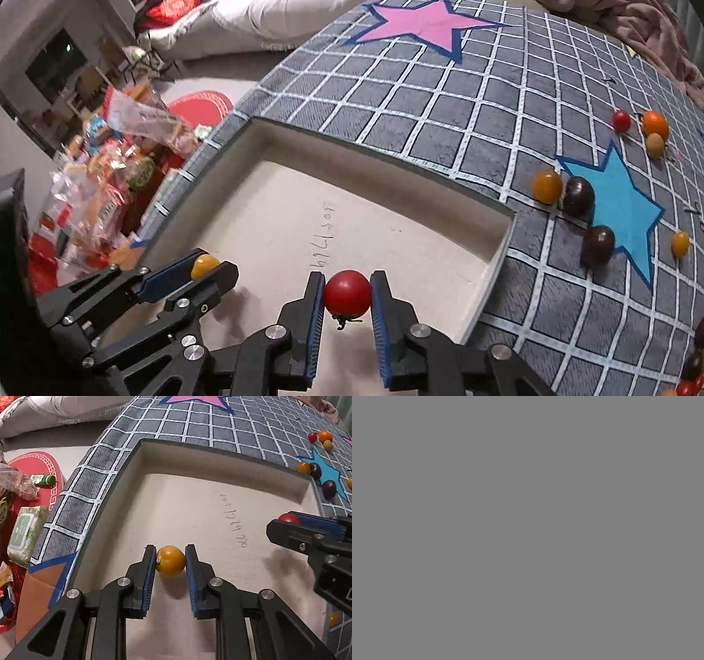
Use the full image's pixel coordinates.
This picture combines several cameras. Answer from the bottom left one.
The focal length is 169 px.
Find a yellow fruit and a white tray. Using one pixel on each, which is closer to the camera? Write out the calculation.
Yellow fruit: at (171, 561), depth ≈ 10.8 cm
White tray: at (224, 497), depth ≈ 17.0 cm
Comparison: 10.8 < 17.0
Answer: yellow fruit
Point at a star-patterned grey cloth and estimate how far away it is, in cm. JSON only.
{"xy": [197, 417], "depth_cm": 26.5}
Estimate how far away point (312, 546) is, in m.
0.074
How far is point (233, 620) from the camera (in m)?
0.053
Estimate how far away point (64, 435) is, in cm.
115.8
